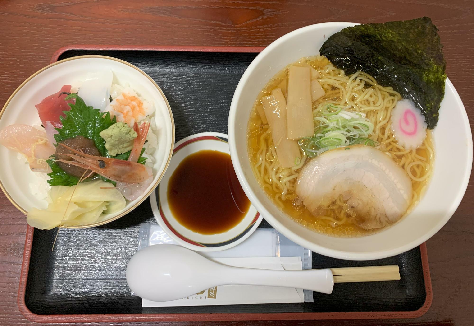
I'm wondering whether the small round dish at pixel (175,225) is less wide than 40 millimetres.
(A) Yes
(B) No
Answer: (B)
Give your best guess for how wide the soy sauce dish at pixel (203,197) is.
(A) 108 millimetres
(B) 215 millimetres
(C) 860 millimetres
(D) 430 millimetres
Answer: (A)
would the chashu pork slice at pixel (357,184) be more than 100 millimetres across
(A) Yes
(B) No
Answer: (B)
length the white plastic spoon please
(A) 79 millimetres
(B) 18 millimetres
(C) 38 millimetres
(D) 164 millimetres
Answer: (D)
Give an estimate of the overall length of the chashu pork slice at pixel (357,184).
(A) 86 millimetres
(B) 169 millimetres
Answer: (A)
